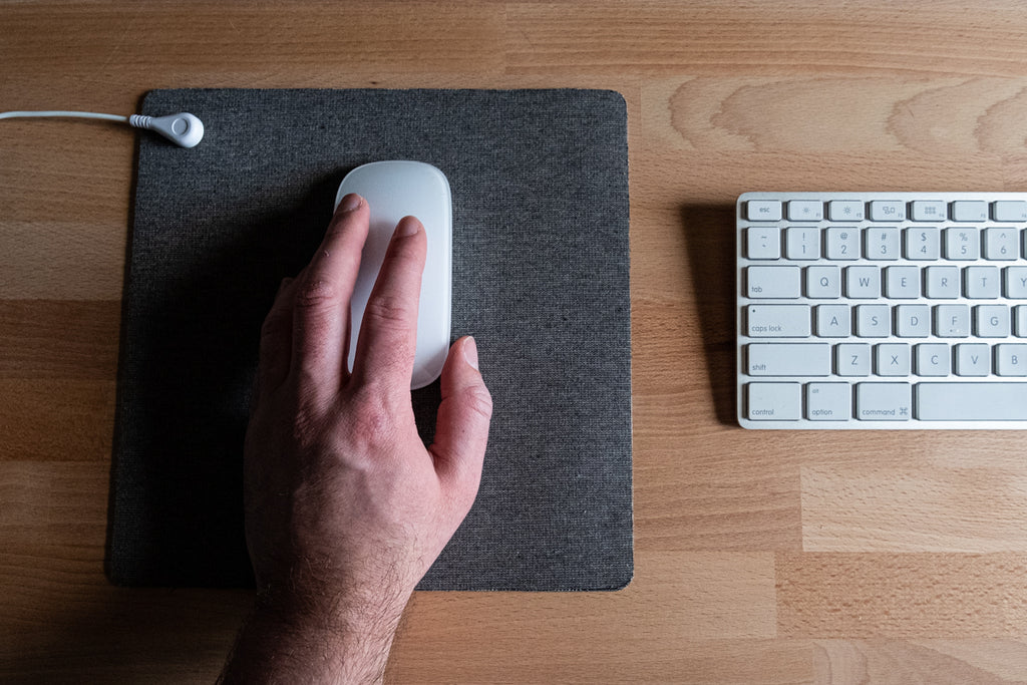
Tell me how wide the dark grey mouse pad near (x=497, y=299) is.
A) 25.1 centimeters B) 46.6 centimeters
-> A
Figure out the length of the computer mouse near (x=435, y=280).
A) 10.9 centimeters B) 6.5 centimeters
-> A
